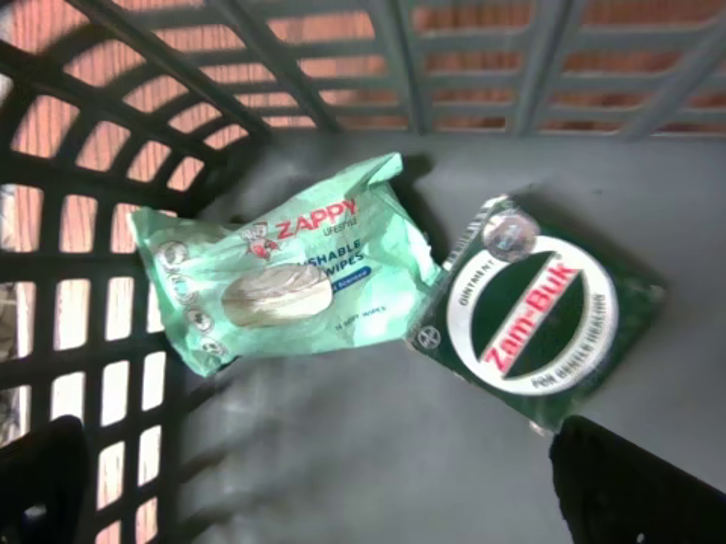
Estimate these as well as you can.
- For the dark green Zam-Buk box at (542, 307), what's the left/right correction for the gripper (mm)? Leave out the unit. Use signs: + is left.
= -79
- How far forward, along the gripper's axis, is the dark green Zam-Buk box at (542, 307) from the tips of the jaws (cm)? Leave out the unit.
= 7.6
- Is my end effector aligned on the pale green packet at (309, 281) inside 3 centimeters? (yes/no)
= yes
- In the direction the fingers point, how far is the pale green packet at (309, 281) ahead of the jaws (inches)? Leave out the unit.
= 3.7
